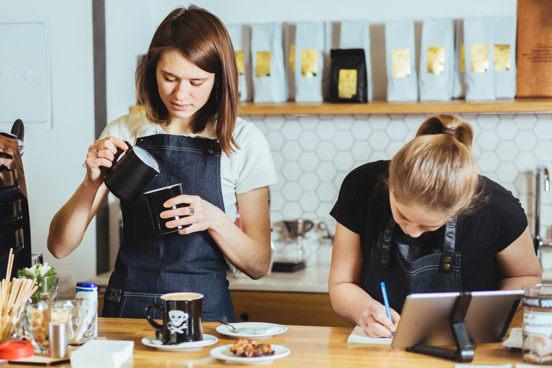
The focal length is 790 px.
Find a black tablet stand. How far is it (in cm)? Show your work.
Pixel: (456, 334)
Edge pixels: (442, 357), (471, 294)
Size in the image = sqrt((471 - 442)**2 + (357 - 294)**2) = 69 px
Actual size ~ 13.0 cm
Depth = focal length * actual size / size in the image = 790 * 13.0 / 69 = 148.8 cm
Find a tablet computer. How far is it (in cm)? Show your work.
Pixel: (438, 313)
Edge pixels: (397, 327), (516, 307)
Size in the image = sqrt((516 - 397)**2 + (327 - 307)**2) = 121 px
Actual size ~ 23.2 cm
Depth = focal length * actual size / size in the image = 790 * 23.2 / 121 = 151.5 cm
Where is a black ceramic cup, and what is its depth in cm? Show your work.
Pixel: (179, 317)
Edge pixels: (160, 333), (202, 297)
Size in the image = sqrt((202 - 160)**2 + (333 - 297)**2) = 55 px
Actual size ~ 10.7 cm
Depth = focal length * actual size / size in the image = 790 * 10.7 / 55 = 153.7 cm
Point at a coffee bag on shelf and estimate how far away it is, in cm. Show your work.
Pixel: (479, 58)
Edge pixels: (477, 16), (480, 99)
Size in the image = sqrt((480 - 477)**2 + (99 - 16)**2) = 83 px
Actual size ~ 28.6 cm
Depth = focal length * actual size / size in the image = 790 * 28.6 / 83 = 272.2 cm
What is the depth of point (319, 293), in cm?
258.4
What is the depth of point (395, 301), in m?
1.813
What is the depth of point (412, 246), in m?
1.803
